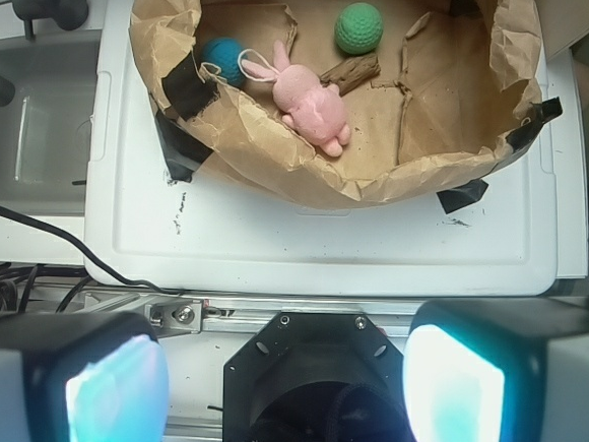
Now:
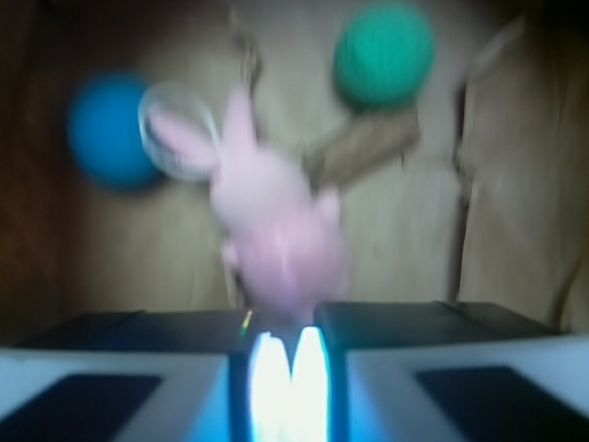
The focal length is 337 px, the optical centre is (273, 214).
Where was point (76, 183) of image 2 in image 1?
hidden
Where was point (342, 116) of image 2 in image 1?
[339, 61]
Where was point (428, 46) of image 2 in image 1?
[378, 22]
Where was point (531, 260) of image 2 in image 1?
[444, 139]
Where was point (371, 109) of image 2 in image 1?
[353, 54]
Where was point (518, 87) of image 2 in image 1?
[433, 48]
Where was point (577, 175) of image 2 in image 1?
[469, 93]
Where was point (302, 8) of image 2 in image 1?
[320, 9]
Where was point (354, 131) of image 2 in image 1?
[345, 66]
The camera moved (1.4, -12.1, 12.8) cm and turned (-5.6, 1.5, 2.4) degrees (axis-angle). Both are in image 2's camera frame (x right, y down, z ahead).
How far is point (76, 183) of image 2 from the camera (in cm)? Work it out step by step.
In image 1: hidden, so can't triangulate
Depth ≈ 15.1 cm
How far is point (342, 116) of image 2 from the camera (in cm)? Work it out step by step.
In image 1: (339, 61)
Lens distortion: small
With the camera's turn undone = (339, 61) rotated by (5.6, -1.5, -2.4) degrees = (326, 18)
Shift in y = 18 − 116 = -98 px
Pixels from centre = 18 − 214 = -196 px
Depth = (focal length × move down − pixels from centre × move ahead) ÷ shift = (337 × (-12.1) − (-196) × 12.8) ÷ (-98) = (-4077.7 − (-2508.8)) ÷ (-98) = -1568.9 ÷ (-98) = 16.0 cm
